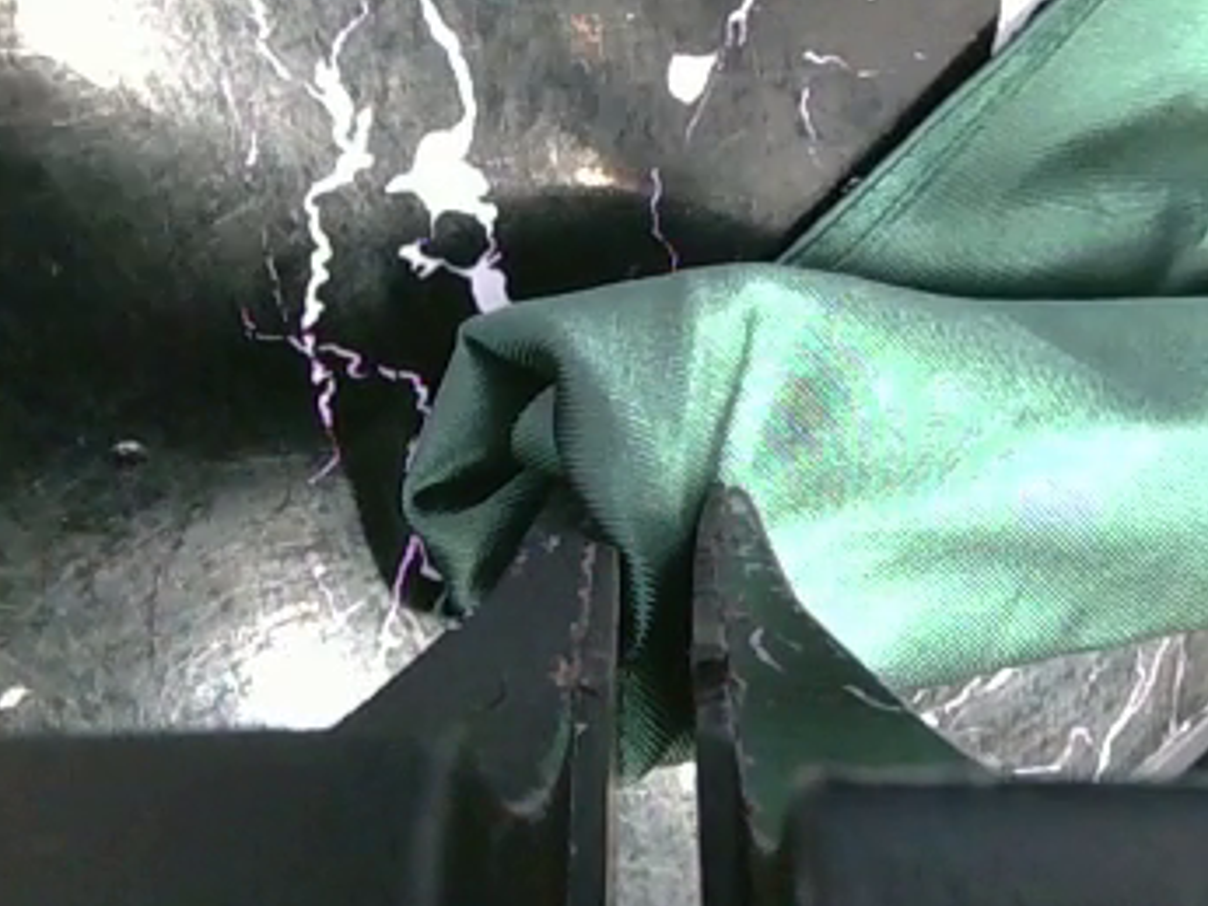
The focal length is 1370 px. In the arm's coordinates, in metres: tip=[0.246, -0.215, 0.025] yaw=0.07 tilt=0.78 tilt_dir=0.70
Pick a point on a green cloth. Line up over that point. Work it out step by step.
Green cloth: pixel (1083, 383)
Where the gripper would land: (583, 450)
Gap right in the image ~ 0.060 m
Gap up in the image ~ 0.001 m
Image right, in the arm's axes = (cos(yaw), sin(yaw)) = (cos(0.07), sin(0.07)) = (0.998, 0.070)
Image up, in the arm's axes = (-sin(yaw), cos(yaw)) = (-0.070, 0.998)
Move = gap right * image right + gap up * image up = 0.060 * (0.998, 0.070) + 0.001 * (-0.070, 0.998) = (0.060, 0.005) m
New position = tip + move = (0.246, -0.215) + (0.060, 0.005) = (0.306, -0.210) m
Distance to move = sqrt(0.060**2 + 0.005**2) = 0.060 m
Already lined up (within 0.02 m)? 0.060 >= 0.02, so no
